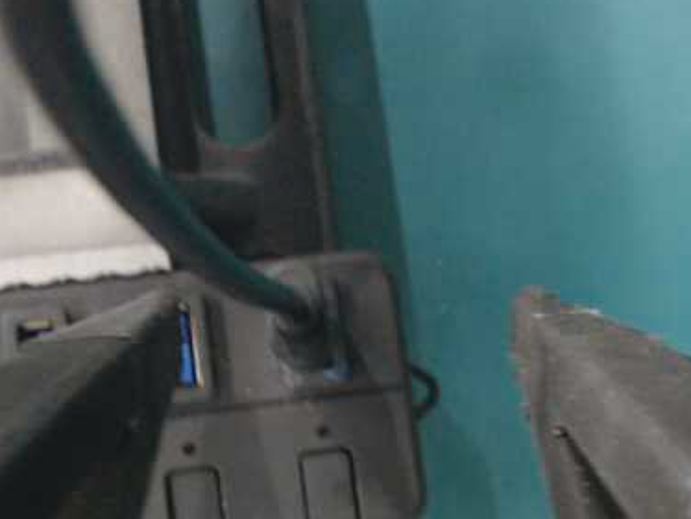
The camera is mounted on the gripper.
<question>Camera-wise, the point at (x=512, y=451) or the point at (x=274, y=386), which is closer? Answer in a sentence.</question>
<answer>The point at (x=274, y=386) is the nearer one.</answer>
<question>Order the point at (x=538, y=170) and the point at (x=359, y=394) by distance to the camera: which is closest? Answer in a sentence.</question>
<answer>That would be the point at (x=359, y=394).</answer>
<question>Can the camera see the USB right now?</question>
<answer>yes</answer>
